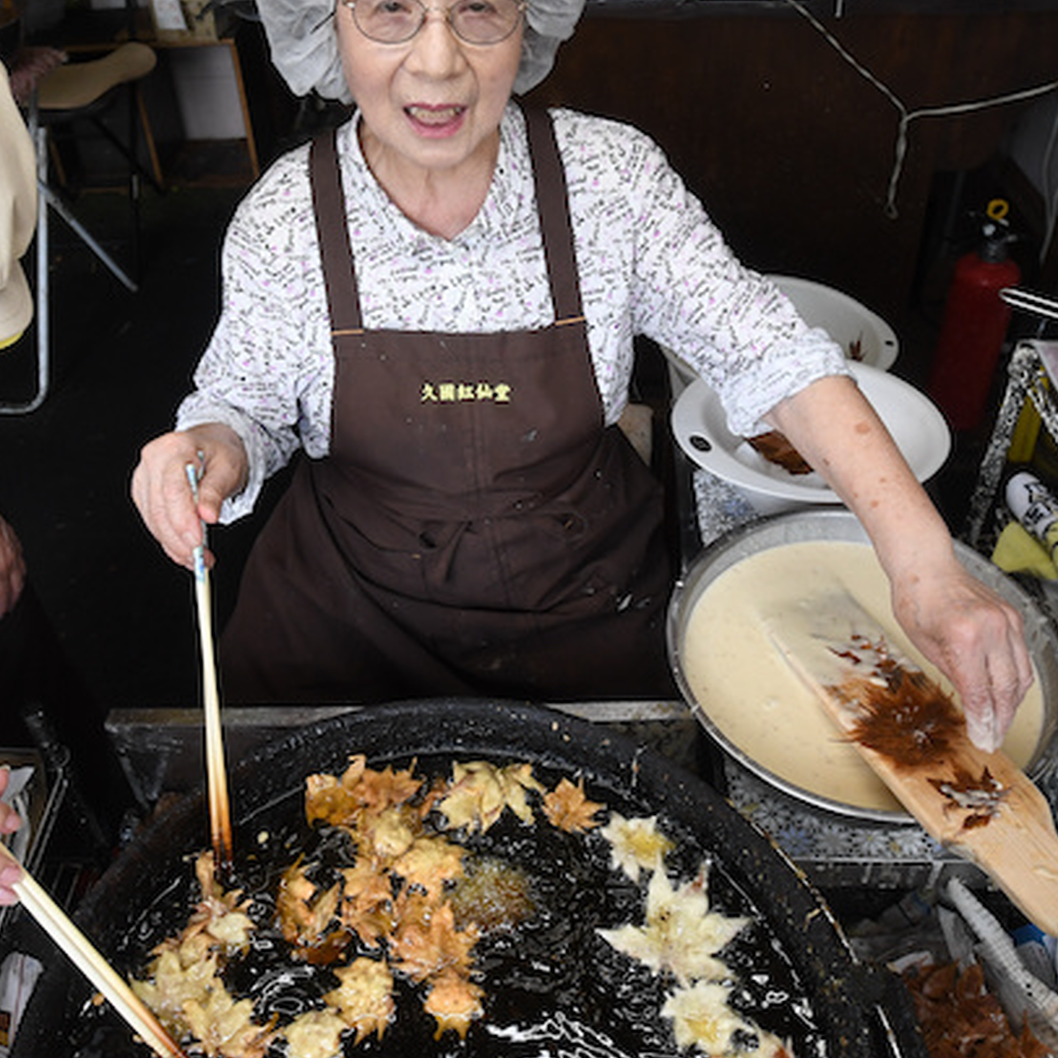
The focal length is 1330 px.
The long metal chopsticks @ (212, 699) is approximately 1.1 cm in width.
